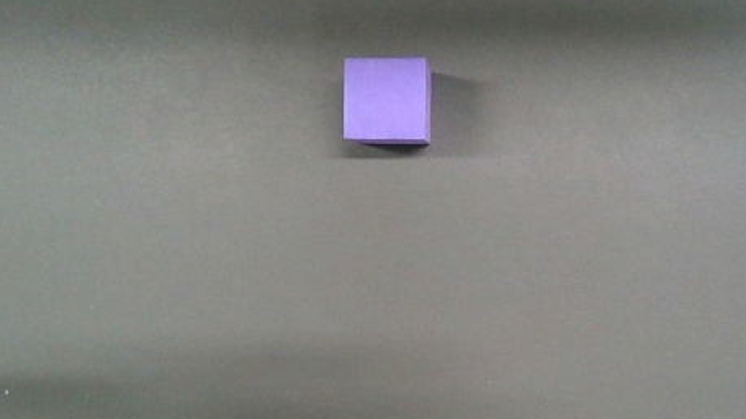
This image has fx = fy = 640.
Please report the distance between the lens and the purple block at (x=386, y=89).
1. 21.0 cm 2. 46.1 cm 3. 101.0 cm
2
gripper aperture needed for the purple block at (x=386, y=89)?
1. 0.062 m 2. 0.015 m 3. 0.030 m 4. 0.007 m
1
